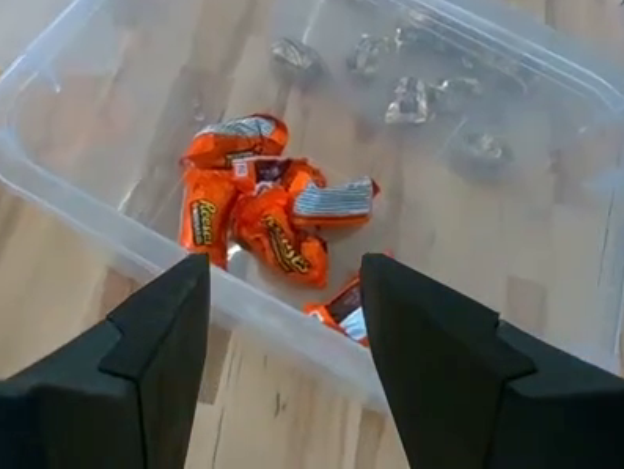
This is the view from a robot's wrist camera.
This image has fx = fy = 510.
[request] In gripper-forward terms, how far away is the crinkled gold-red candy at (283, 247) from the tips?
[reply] Approx. 0.186 m.
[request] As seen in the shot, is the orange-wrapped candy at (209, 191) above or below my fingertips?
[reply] Above.
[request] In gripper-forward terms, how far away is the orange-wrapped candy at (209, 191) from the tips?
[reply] Approx. 0.217 m.
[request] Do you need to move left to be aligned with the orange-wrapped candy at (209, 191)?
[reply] Yes.
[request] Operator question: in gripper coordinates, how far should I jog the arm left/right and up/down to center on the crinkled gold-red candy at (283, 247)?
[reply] Right 0.012 m, down 0.085 m.
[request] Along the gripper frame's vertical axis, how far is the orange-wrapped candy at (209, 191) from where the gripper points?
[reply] Down 0.059 m.
